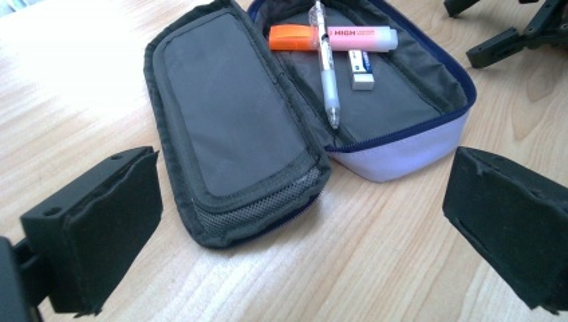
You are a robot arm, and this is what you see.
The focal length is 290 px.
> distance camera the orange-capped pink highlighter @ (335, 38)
Around 27.1 cm
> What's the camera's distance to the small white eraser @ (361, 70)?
Around 25.8 cm
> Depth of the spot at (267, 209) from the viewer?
Around 18.1 cm
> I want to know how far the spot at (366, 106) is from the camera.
Around 24.7 cm
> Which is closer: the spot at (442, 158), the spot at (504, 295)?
The spot at (504, 295)
